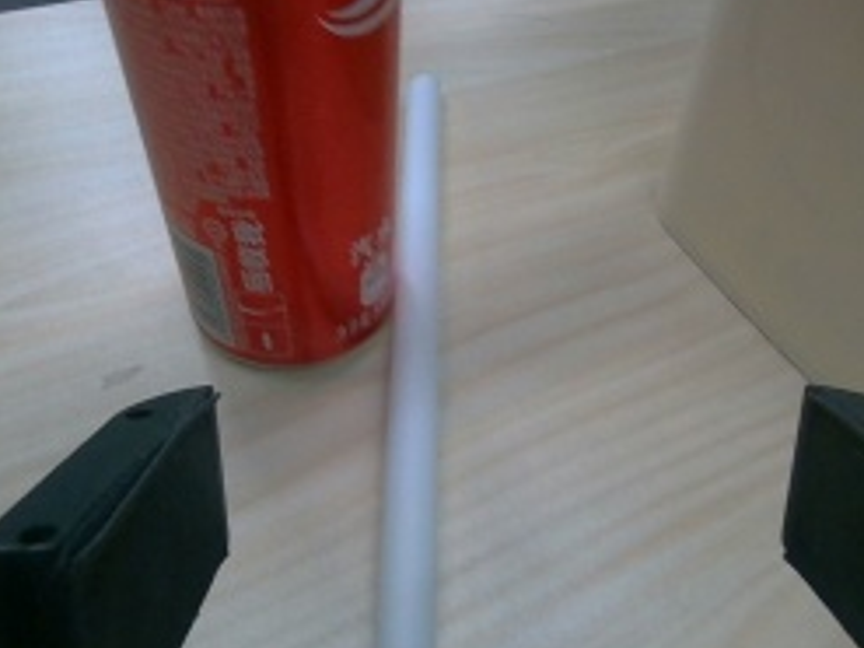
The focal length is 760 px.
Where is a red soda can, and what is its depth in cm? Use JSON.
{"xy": [257, 36], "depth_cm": 12.7}
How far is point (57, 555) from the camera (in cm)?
6.3
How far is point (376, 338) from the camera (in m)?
0.21
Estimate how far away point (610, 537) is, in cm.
18.0
